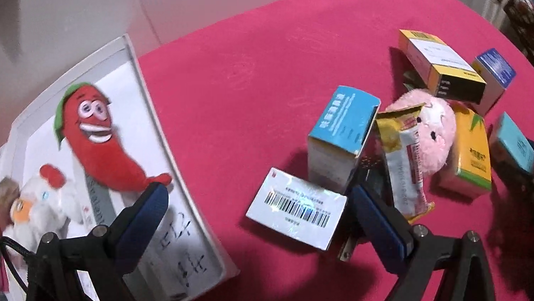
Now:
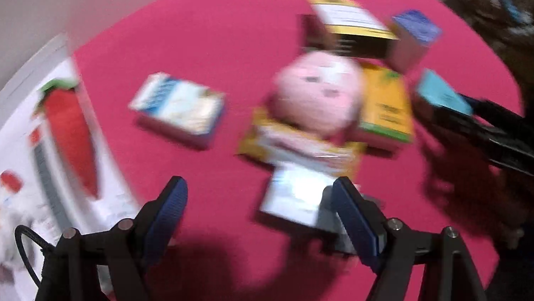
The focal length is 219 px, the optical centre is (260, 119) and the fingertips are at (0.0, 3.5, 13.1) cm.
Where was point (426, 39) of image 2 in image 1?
[504, 81]
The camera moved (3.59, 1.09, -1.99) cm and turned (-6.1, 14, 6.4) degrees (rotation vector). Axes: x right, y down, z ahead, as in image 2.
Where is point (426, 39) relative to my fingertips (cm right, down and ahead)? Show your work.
Same point in image 1: (504, 81)
Lens distortion: too large to triangulate
Estimated depth: about 18.7 cm
Right of the camera: about 19.3 cm
Down from the camera: about -9.2 cm
Offset = (right, down, depth) - fingertips = (19.3, -9.2, 18.7) - (0.0, 3.5, 13.1) = (19.3, -12.7, 5.6) cm
Would closing now pinch that exact spot? no
